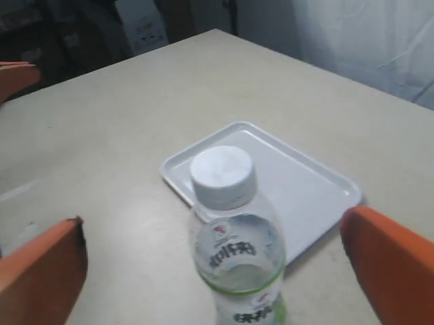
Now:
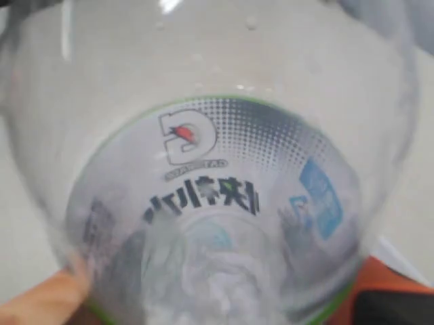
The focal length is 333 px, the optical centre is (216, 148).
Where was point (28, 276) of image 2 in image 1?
[102, 198]
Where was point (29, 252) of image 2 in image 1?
[100, 188]
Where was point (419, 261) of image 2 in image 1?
[330, 162]
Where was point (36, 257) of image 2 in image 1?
[106, 190]
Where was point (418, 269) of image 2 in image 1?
[329, 165]
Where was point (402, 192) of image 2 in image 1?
[320, 135]
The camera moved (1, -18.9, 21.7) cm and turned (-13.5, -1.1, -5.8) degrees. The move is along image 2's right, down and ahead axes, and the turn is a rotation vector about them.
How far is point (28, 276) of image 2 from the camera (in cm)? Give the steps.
In image 1: (102, 198)
Lens distortion: small
With the camera's turn undone = (102, 198) rotated by (13.5, 1.1, 5.8) degrees = (109, 108)
Shift in y = 108 - 276 = -168 px
Pixels from centre = 108 - 148 = -40 px
Depth = (focal length · move down - pixels from centre · move ahead) / shift = (333 · (-18.9) - (-40) · 21.7) / (-168) = (-6293.7 - (-868)) / (-168) = -5425.7 / (-168) = 32.3 cm
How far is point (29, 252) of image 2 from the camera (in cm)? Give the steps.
In image 1: (100, 188)
Lens distortion: small
With the camera's turn undone = (100, 188) rotated by (13.5, 1.1, 5.8) degrees = (107, 98)
Shift in y = 98 - 252 = -154 px
Pixels from centre = 98 - 148 = -50 px
Depth = (focal length · move down - pixels from centre · move ahead) / shift = (333 · (-18.9) - (-50) · 21.7) / (-154) = (-6293.7 - (-1085)) / (-154) = -5208.7 / (-154) = 33.8 cm
